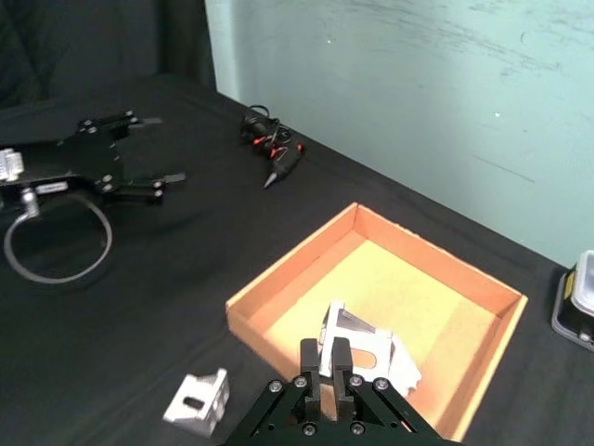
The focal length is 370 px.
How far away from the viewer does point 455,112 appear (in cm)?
71.0

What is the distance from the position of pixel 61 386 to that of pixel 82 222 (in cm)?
20.0

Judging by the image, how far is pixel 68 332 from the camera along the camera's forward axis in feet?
1.065

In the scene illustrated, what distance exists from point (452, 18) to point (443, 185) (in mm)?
327

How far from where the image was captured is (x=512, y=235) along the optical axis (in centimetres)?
74.7

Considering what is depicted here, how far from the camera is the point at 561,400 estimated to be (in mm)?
314

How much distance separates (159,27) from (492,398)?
0.897 m

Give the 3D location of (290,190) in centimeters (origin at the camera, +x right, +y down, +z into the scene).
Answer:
(-0.9, -4.7, 51.0)

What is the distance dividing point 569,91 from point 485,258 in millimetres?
349

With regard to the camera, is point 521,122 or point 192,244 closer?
point 192,244

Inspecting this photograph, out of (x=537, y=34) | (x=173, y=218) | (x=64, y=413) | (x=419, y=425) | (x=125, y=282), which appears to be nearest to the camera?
(x=419, y=425)

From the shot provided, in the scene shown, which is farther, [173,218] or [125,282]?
[173,218]

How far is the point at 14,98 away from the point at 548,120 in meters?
0.971

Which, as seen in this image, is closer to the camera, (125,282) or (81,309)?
(81,309)

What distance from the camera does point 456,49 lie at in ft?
2.154

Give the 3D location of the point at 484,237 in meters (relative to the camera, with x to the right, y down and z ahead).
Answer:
(0.240, 0.017, 0.465)

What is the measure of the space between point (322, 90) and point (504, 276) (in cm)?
65.5

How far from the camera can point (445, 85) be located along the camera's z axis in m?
0.699

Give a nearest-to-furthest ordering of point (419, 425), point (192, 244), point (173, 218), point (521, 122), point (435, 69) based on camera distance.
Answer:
point (419, 425)
point (192, 244)
point (173, 218)
point (521, 122)
point (435, 69)

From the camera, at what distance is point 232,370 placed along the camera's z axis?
31.1cm

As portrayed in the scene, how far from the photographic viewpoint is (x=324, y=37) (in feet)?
2.749

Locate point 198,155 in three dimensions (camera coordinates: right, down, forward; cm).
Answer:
(-15.0, -10.4, 55.7)

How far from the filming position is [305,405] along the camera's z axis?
13.1cm
